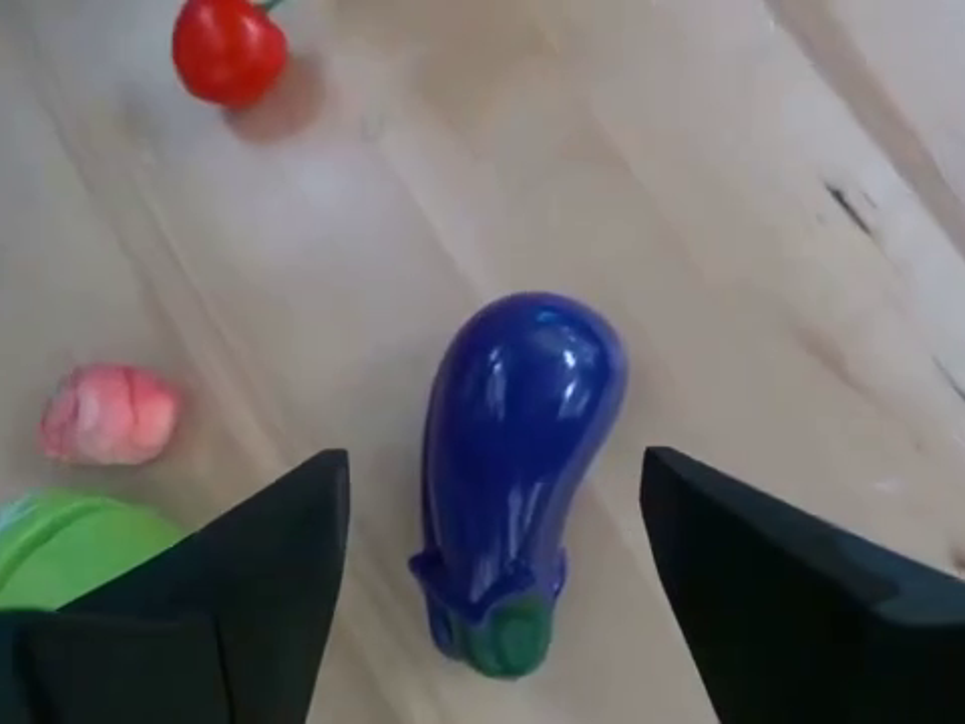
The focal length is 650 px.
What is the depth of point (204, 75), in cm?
14.6
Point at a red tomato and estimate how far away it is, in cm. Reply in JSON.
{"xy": [232, 51], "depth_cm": 14.4}
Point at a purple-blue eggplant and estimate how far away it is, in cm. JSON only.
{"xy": [511, 473], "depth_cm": 11.4}
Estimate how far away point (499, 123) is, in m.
0.15
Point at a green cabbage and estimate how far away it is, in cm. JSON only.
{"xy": [31, 554], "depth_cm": 11.6}
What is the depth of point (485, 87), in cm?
15.0
